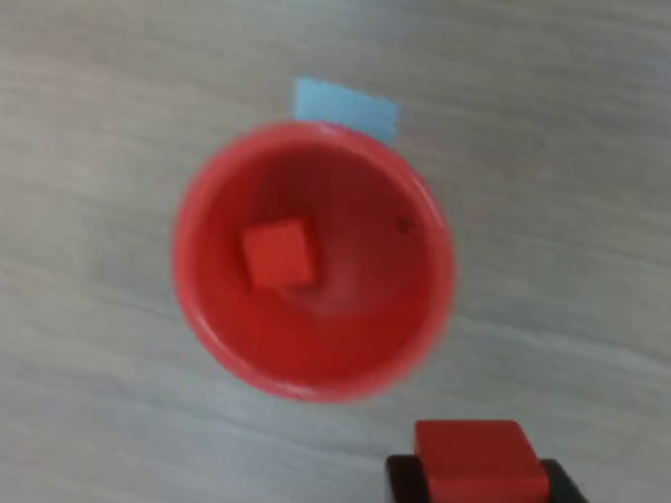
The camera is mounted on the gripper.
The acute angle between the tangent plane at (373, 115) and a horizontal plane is 0°.
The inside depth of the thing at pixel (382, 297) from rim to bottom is 69 mm.
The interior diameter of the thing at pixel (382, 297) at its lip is 87 mm.
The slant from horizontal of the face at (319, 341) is 89°.
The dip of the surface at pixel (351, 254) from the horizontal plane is 4°.
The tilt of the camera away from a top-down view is 17°.
